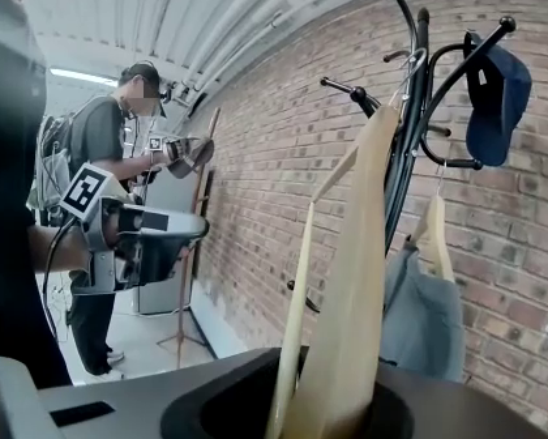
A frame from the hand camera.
Query: From the camera, how far is the spot at pixel (240,307) (meters)? Digits only.
Result: 1.2
Query: From the camera, how far is the spot at pixel (185,186) (meters)? Digits only.
Result: 1.7
Query: From the camera, how far is the spot at pixel (215,293) (meters)? Digits only.
Result: 1.5
Query: From the camera, how far is the spot at pixel (210,123) (meters)? Digits only.
Result: 1.2
Query: From the camera, how far is the spot at pixel (201,208) (meters)? Digits only.
Result: 1.9
Query: From the camera, how far is the spot at pixel (257,229) (meters)? Digits only.
Result: 1.1
Query: Tell me the distance from the camera to the spot at pixel (272,81). Measure in meters. Digits only.
Result: 1.3
Query: Please estimate how far the spot at pixel (210,123) lies from the spot at pixel (257,229). Measure in meters. Digits only.
Result: 0.7
